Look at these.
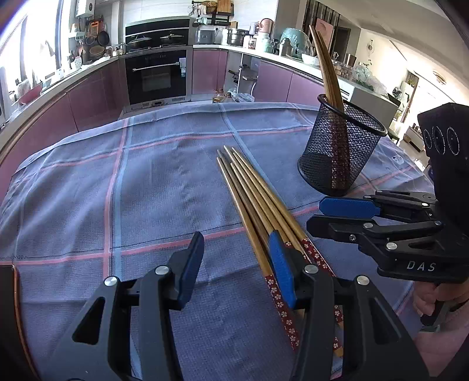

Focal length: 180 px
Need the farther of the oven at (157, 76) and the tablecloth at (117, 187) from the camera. The oven
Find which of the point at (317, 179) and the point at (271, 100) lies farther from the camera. The point at (271, 100)
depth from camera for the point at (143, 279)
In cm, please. Approx. 6.5 centimetres
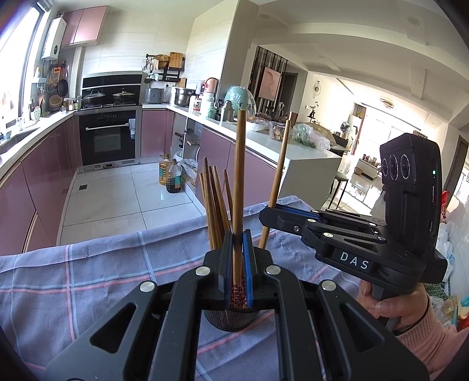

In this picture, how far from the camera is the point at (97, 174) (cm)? Approx. 170.4 centimetres
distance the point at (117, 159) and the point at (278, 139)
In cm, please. Approx. 197.0 centimetres
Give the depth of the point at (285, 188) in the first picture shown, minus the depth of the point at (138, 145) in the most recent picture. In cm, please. -180.6 centimetres
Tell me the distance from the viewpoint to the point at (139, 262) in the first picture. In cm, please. Approx. 11.6 centimetres
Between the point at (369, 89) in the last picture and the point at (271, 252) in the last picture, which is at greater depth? The point at (369, 89) in the last picture
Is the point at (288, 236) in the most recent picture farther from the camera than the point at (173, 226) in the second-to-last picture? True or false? True
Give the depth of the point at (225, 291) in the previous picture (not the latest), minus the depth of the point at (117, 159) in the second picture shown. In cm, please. -178.9 centimetres
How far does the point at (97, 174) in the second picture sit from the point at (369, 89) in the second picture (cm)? Approx. 600.7 centimetres
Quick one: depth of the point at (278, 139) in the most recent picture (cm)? Approx. 98.3 centimetres
